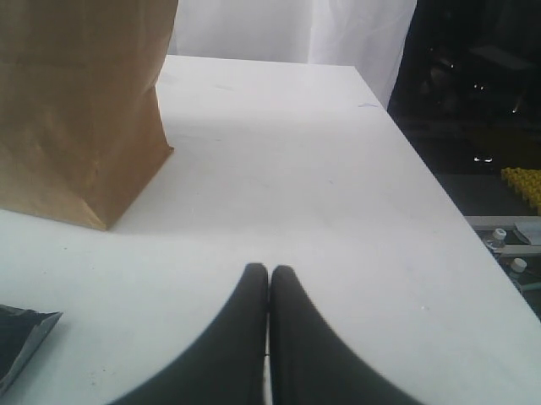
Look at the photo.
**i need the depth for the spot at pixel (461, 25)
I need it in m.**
2.481m.

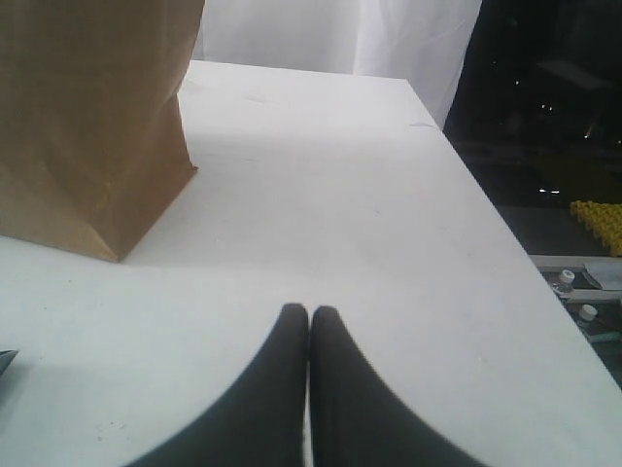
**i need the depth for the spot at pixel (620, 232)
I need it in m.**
1.624m.

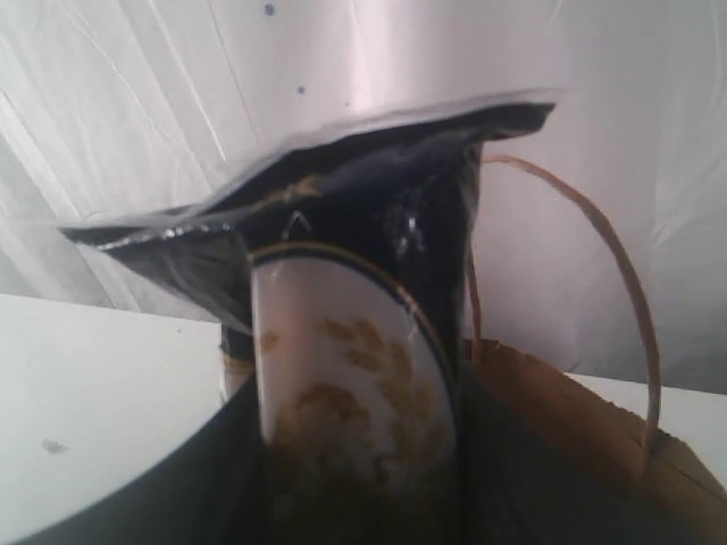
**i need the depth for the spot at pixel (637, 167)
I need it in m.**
0.447m.

